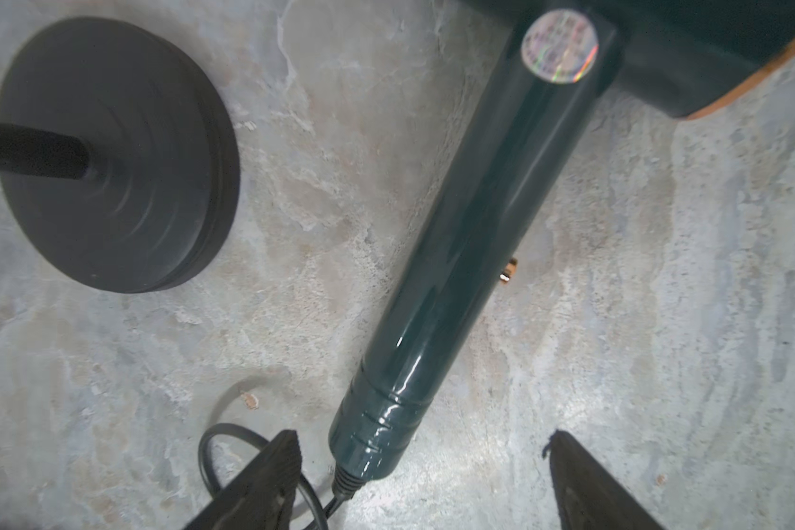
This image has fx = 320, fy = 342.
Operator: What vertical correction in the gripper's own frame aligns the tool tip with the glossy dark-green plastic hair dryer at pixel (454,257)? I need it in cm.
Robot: up: 4.1 cm
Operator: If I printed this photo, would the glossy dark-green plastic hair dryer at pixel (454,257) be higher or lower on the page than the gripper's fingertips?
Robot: higher
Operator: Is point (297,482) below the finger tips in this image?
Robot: yes
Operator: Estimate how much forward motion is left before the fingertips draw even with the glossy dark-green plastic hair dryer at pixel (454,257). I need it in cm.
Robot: 3.5 cm
